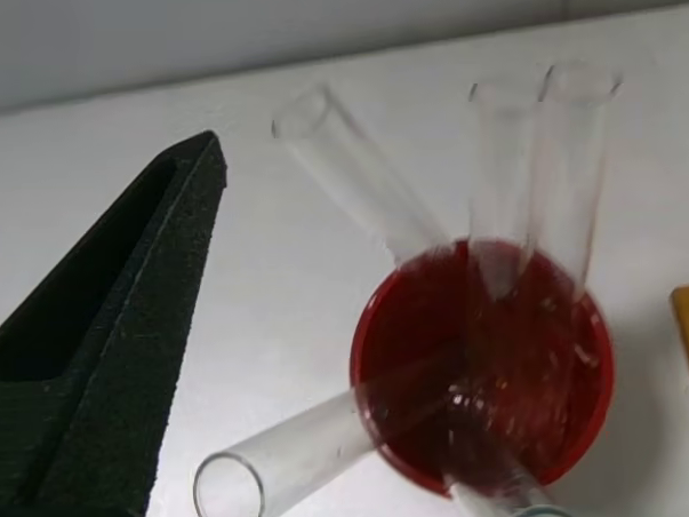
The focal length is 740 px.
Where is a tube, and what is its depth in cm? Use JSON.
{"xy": [314, 125], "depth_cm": 38.0}
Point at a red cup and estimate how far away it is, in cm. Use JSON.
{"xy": [410, 323], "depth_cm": 25.2}
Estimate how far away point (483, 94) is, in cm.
37.6
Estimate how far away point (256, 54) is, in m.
0.395
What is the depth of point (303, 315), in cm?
34.0
